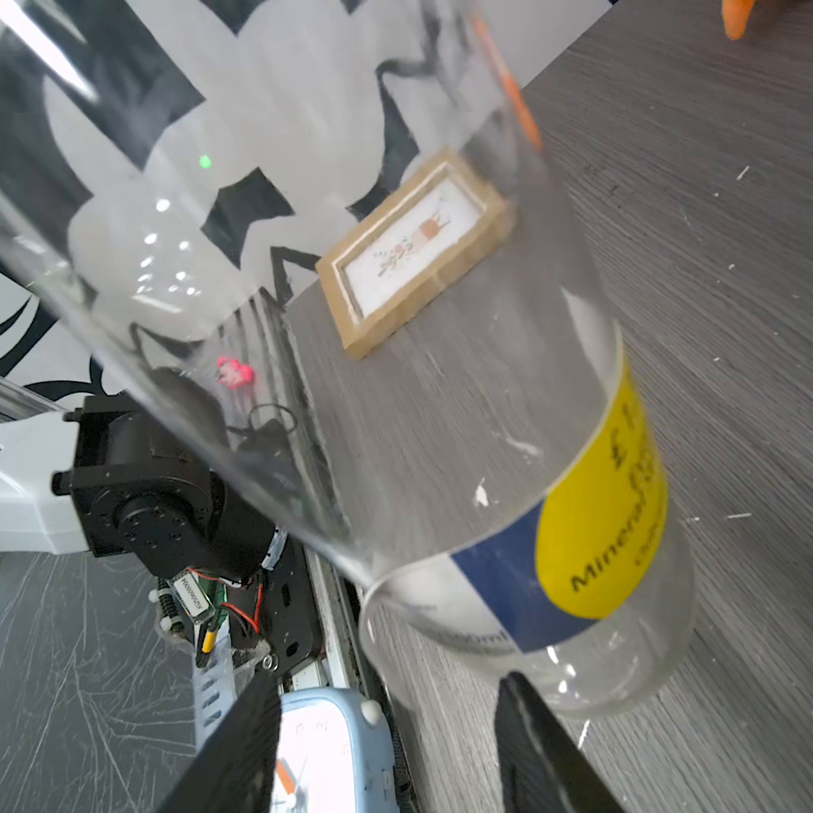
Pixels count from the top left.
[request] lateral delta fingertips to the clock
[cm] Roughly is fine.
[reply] left 3 centimetres
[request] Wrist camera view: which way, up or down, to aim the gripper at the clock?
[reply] down
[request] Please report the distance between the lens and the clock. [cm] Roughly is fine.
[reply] 23 centimetres
